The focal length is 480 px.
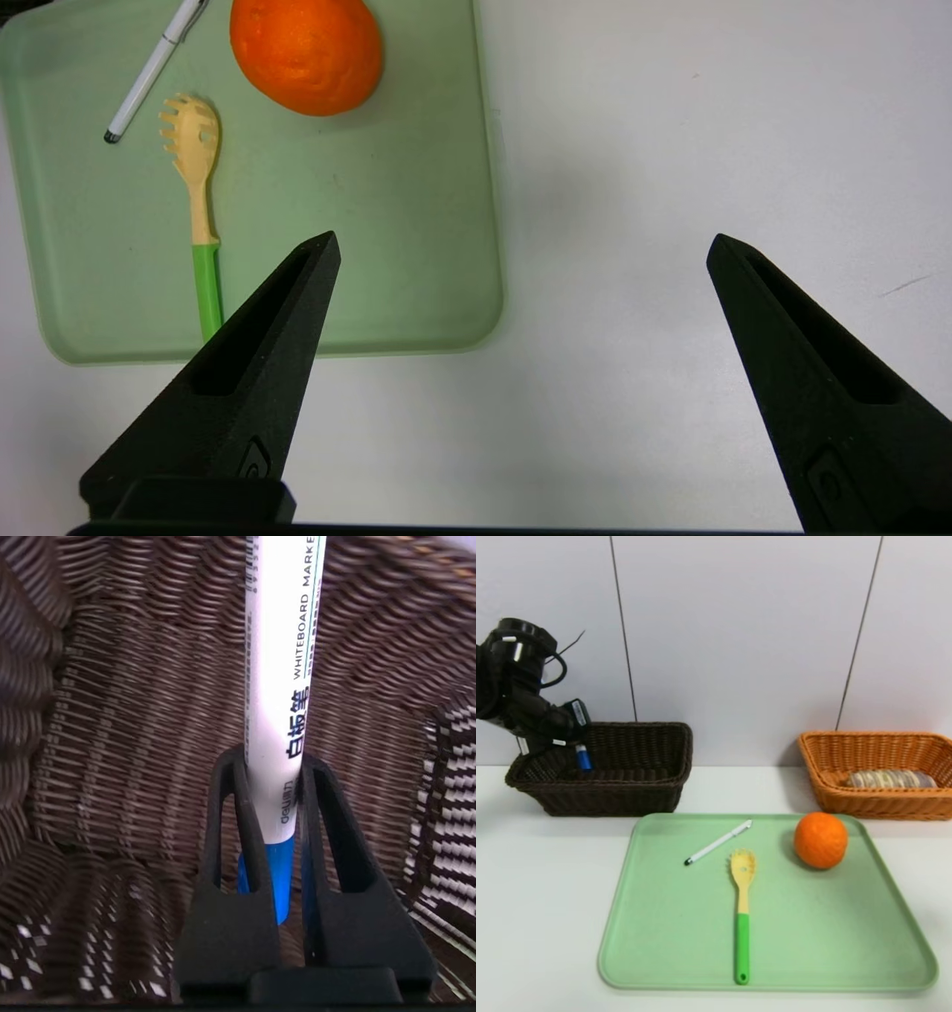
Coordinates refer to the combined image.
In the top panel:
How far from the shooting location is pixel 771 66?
0.807ft

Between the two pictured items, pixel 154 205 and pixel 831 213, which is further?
pixel 154 205

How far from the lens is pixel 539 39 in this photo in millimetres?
275

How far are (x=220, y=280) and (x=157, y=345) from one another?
81mm

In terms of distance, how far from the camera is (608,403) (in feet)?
0.924

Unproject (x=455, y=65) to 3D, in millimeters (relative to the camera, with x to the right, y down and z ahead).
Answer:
(-14, -123, 288)

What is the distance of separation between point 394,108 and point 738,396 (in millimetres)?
261

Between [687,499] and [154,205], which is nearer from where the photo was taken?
[687,499]

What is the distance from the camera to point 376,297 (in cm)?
31.4

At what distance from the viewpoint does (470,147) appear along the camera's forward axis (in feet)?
0.950

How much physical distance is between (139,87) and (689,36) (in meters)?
0.362

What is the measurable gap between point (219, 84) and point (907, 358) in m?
0.440

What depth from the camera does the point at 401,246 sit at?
30.7 cm

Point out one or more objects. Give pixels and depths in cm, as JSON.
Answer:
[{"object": "thin white pen", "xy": [153, 68], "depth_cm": 33.5}, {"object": "green tray", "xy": [409, 223], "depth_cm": 30.4}]

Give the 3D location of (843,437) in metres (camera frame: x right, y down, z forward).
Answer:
(0.054, 0.025, 0.071)

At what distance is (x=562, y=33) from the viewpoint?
0.272m

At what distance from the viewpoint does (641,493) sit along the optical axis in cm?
28.1

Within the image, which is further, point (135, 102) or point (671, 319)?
point (135, 102)
